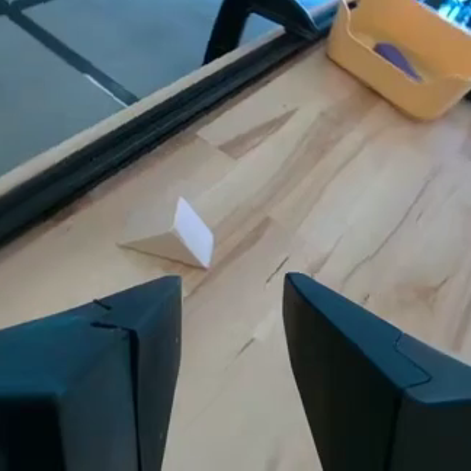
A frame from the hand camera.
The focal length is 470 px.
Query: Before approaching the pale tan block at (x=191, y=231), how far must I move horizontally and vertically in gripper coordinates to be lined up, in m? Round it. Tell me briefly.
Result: The gripper should go 0.01m left and 0.05m down.
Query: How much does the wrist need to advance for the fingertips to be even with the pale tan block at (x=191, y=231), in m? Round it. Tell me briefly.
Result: Around 0.17m to go.
